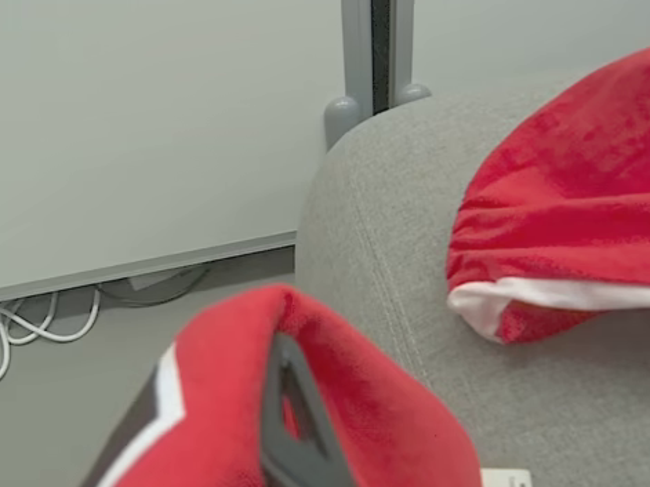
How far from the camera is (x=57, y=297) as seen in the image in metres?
0.878

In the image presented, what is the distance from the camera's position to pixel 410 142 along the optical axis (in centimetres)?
42.9

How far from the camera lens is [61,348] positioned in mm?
800

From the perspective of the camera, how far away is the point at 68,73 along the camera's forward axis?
0.667 meters

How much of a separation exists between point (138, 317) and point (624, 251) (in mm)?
708

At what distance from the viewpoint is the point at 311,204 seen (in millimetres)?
477

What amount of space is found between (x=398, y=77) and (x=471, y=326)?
512mm

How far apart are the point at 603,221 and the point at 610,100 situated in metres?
0.059

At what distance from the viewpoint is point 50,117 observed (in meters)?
0.687

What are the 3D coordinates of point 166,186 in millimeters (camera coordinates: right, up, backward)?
(-182, 64, -760)

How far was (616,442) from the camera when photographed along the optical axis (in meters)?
0.229

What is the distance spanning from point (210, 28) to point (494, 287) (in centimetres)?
51.7

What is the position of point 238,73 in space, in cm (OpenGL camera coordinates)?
(-9.2, 17.3, -70.9)

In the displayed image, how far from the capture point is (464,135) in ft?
1.368

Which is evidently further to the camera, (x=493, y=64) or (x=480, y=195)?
(x=493, y=64)

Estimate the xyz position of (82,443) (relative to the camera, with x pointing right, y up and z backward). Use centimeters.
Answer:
(-25.9, -21.2, -67.4)

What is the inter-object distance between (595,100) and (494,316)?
10.0 centimetres

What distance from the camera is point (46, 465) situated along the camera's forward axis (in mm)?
653

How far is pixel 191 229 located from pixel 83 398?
0.765 feet
